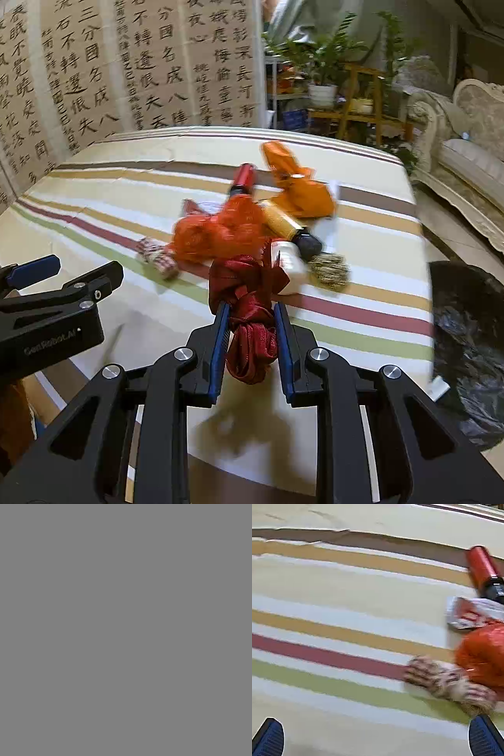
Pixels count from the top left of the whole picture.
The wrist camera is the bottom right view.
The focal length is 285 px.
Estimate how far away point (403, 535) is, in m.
0.29
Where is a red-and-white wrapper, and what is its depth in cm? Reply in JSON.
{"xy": [473, 617], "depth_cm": 18.3}
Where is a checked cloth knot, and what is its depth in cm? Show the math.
Pixel: (448, 686)
Edge pixels: (445, 699), (458, 667)
Span in the image = √((458 − 445)² + (699 − 667)²) = 35 px
Physical span ≈ 1.9 cm
Distance = focal length × physical span ÷ span in the image = 285 × 1.9 ÷ 35 = 15.5 cm
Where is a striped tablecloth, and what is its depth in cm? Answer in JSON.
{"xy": [261, 595], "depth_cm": 21.2}
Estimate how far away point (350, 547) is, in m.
0.26
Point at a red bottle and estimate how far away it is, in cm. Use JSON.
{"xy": [486, 573], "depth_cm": 21.7}
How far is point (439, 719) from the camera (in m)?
0.15
